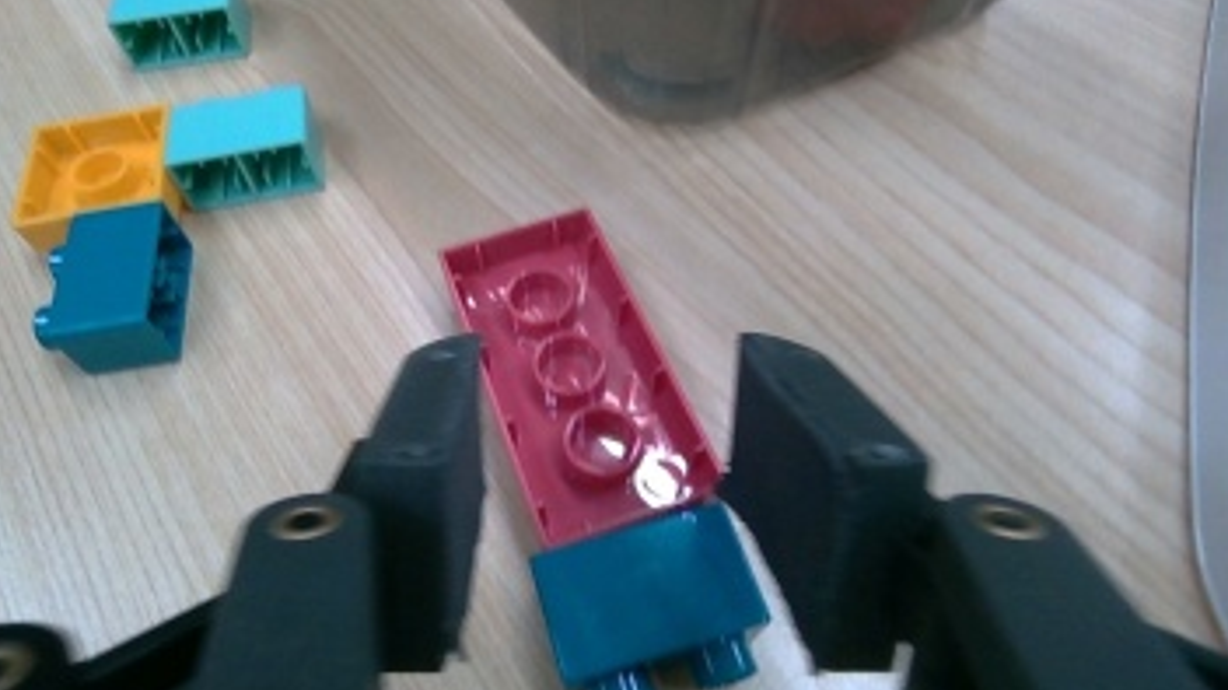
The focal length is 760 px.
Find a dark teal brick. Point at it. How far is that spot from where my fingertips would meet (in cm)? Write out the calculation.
Where the fingertips would meet: pixel (607, 394), depth ≈ 11.2 cm
Dark teal brick: pixel (648, 597), depth ≈ 11.1 cm
Forward = object depth - fingertip depth = 11.1 - 11.2 = -0.1 cm
Right of the fingertips ≈ 0.6 cm
Down from the fingertips ≈ 3.0 cm
Straight-line distance = √(forward² + right² + down²) = √((-0.1)² + 0.6² + 3.0²) = 3.1 cm
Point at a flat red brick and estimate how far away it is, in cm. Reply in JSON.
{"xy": [579, 366], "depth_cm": 14.0}
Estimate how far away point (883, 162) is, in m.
0.175
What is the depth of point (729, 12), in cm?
15.3
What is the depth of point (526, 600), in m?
0.126
